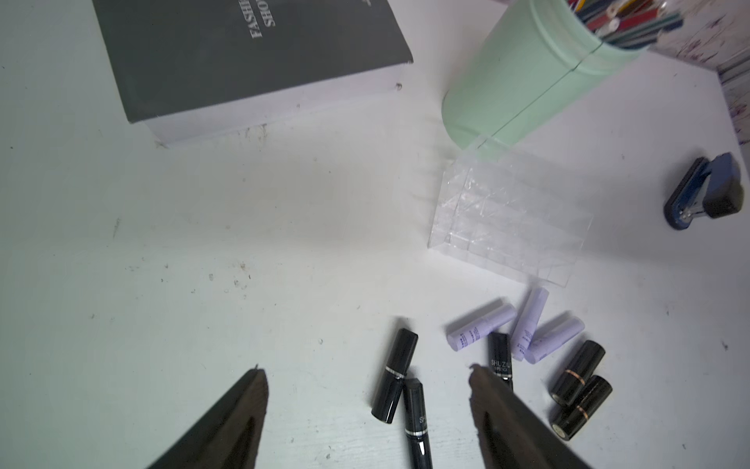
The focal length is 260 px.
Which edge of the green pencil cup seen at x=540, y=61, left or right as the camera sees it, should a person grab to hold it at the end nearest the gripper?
left
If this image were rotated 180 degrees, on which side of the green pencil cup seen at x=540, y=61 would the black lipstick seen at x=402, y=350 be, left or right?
right
